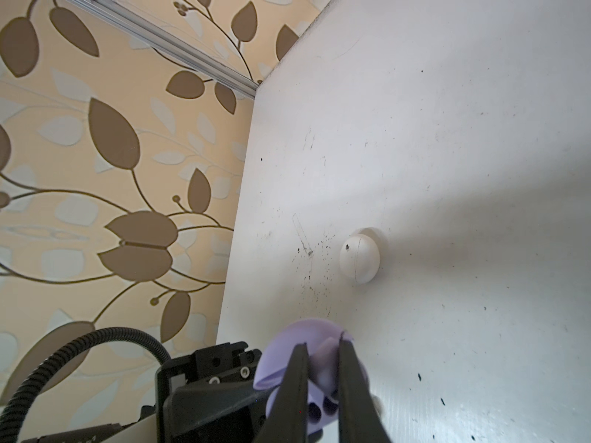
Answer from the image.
I want to know how far the white case seen at [359, 258] is from the spot at pixel [144, 225]. In inches, please. Reply in plain English.
About 21.9 inches apart.
Of the spot at pixel [375, 186] and the spot at pixel [144, 225], which one is farther from the camera? Reply in plain English.
The spot at pixel [144, 225] lies farther out.
How far does the white case seen at [359, 258] lie from the point of view of this shot (inches)? Reply in plain English.
Somewhere near 9.9 inches.
